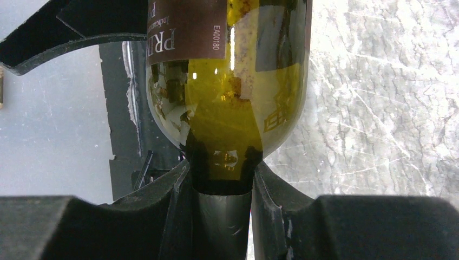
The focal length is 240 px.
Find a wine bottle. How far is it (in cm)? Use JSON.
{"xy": [227, 89], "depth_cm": 8.0}
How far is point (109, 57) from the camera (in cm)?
33.7
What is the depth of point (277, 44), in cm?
8.1
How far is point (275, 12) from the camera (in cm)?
7.8
